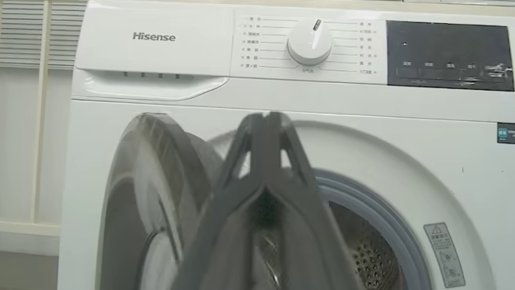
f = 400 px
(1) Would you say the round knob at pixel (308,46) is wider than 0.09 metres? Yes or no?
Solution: No.
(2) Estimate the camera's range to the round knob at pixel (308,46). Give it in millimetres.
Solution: Around 475 millimetres.
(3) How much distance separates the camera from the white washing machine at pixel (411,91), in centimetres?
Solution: Around 48.1 centimetres.
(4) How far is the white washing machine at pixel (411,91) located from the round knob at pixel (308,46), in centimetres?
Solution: Around 13.5 centimetres.
